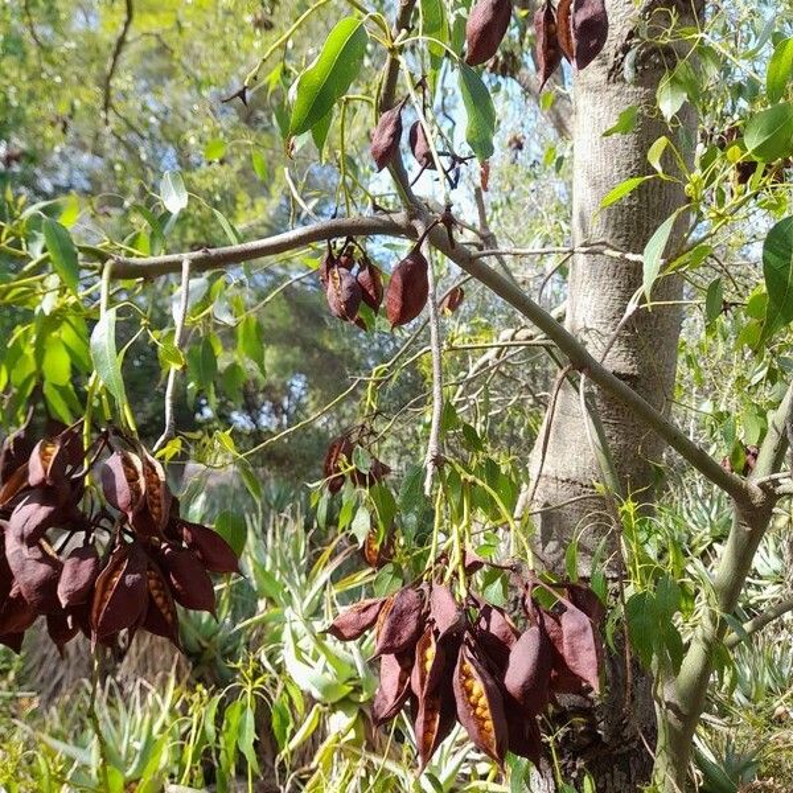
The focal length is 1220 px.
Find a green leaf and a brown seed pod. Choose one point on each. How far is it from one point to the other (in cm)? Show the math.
Green leaf: at (328, 74), depth: about 65.8 cm
Brown seed pod: at (480, 705), depth: about 61.1 cm
Difference across the image: about 33.6 cm
Depth difference = 65.8 - 61.1 = 4.7 cm
Distance = sqrt(difference across the image^2 + depth difference^2) = sqrt(33.6^2 + 4.7^2) = 33.9 cm
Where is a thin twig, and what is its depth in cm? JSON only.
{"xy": [179, 346], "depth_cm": 68.3}
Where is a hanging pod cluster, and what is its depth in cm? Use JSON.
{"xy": [479, 662], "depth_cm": 61.7}
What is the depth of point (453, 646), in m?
0.621
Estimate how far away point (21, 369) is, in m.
0.872
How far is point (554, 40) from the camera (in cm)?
82.7
